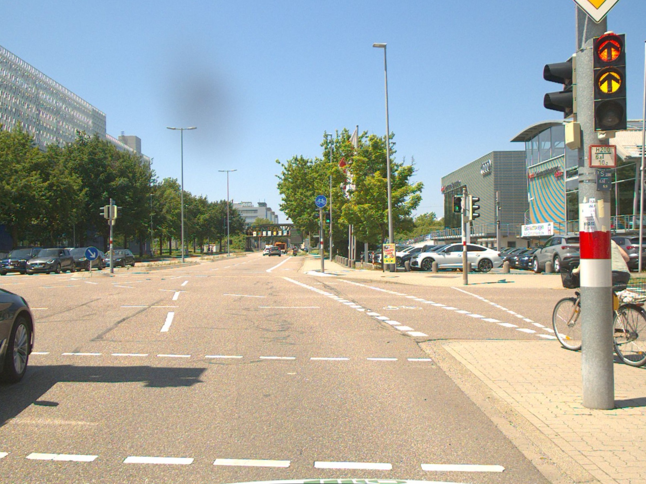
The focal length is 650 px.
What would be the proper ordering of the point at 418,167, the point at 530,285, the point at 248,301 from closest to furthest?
the point at 248,301, the point at 530,285, the point at 418,167

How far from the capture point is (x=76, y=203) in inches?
2688

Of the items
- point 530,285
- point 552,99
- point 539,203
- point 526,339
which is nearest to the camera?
point 552,99

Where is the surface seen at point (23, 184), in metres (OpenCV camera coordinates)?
(-24.48, -4.48, 53.08)

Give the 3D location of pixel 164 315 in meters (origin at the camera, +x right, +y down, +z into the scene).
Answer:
(-3.19, 1.41, 13.10)

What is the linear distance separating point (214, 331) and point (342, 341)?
2.35 m

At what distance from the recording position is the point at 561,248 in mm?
27667

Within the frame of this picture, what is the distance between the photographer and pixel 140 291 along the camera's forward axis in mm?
19948

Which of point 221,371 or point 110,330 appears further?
point 110,330

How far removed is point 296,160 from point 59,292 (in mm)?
47059

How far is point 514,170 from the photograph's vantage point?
7573 cm

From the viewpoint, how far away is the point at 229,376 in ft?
24.3

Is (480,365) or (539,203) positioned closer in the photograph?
(480,365)

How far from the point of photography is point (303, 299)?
16782 mm

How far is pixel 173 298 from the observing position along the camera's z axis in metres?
17.1

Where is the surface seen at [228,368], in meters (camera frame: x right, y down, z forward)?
(-1.12, 1.43, 7.78)

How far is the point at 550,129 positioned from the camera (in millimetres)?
57736

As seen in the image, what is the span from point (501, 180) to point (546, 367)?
70.7m

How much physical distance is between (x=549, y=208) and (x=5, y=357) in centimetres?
5702

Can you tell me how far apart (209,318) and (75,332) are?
2.69 metres

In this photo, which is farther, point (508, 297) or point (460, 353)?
point (508, 297)

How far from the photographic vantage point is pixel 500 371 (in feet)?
25.0

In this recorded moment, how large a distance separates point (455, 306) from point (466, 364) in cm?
695
